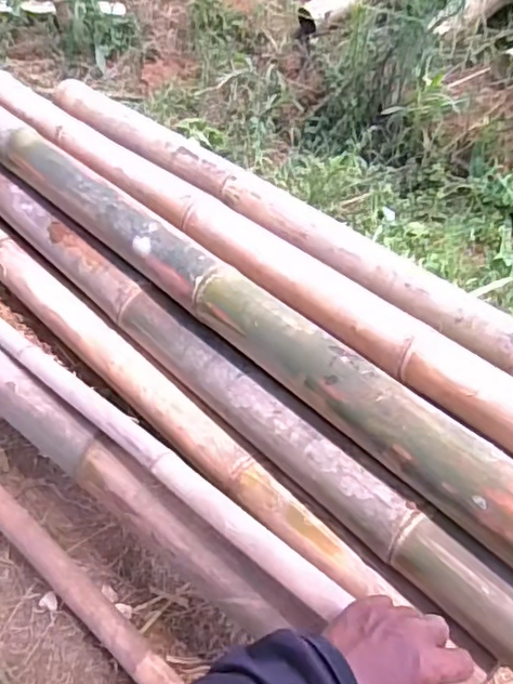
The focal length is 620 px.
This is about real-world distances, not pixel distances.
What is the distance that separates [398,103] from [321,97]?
0.680 feet

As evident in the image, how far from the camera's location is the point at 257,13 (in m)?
1.734

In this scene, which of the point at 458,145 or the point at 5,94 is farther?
the point at 5,94

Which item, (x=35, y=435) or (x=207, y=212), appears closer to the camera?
(x=35, y=435)

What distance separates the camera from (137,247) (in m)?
0.931

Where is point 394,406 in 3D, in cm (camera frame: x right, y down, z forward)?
(15.1, 7.2, 68.5)

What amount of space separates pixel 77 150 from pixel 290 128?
0.534 metres

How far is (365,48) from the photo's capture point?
1.418 m

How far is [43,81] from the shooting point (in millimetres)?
1896

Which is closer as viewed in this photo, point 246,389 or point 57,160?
point 246,389

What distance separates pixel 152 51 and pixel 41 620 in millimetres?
1582

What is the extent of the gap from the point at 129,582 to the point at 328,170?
0.899 metres

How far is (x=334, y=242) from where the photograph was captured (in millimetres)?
1121

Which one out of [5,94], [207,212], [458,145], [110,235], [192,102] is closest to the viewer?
[110,235]

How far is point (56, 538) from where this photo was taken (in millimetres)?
806

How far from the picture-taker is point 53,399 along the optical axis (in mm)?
807

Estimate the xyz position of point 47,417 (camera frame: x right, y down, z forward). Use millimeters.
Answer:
(-274, 99, 798)

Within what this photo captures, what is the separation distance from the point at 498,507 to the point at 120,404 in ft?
1.852

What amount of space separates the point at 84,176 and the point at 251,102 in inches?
27.48

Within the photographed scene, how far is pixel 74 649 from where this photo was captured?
69.7 cm

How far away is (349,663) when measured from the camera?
0.460 meters

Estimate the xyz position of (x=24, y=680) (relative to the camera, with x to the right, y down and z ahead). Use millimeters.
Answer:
(-264, 385, 673)

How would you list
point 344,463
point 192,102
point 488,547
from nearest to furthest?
point 488,547 → point 344,463 → point 192,102
